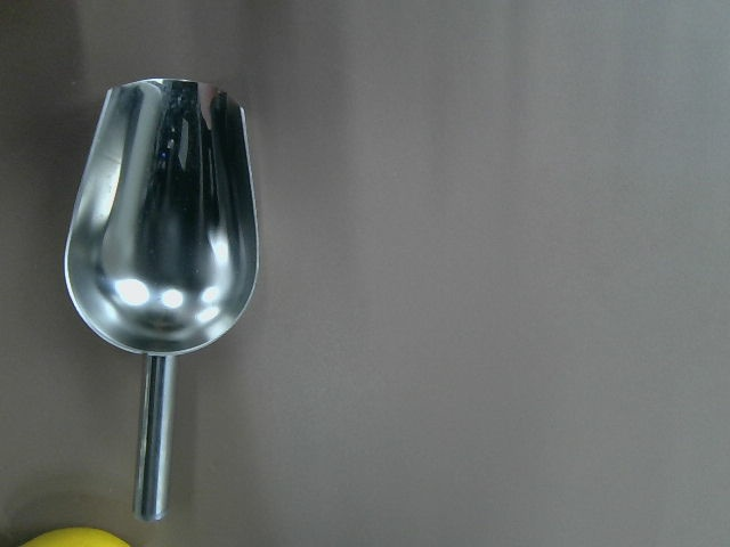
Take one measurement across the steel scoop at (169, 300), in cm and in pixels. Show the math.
Real size ~ 8.9 cm
Edges: (65, 278), (239, 315)
Size in the image = sqrt((239 - 65)**2 + (315 - 278)**2) = 178 px
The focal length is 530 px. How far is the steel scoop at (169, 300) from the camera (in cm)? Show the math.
Distance = focal length * real size / size in the image = 530 * 8.9 / 178 = 26.5 cm
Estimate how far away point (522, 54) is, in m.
0.307
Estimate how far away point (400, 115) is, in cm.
30.9
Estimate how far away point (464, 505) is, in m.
0.373
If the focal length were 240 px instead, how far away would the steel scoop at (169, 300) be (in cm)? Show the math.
Distance = focal length * real size / size in the image = 240 * 8.9 / 178 = 12.0 cm
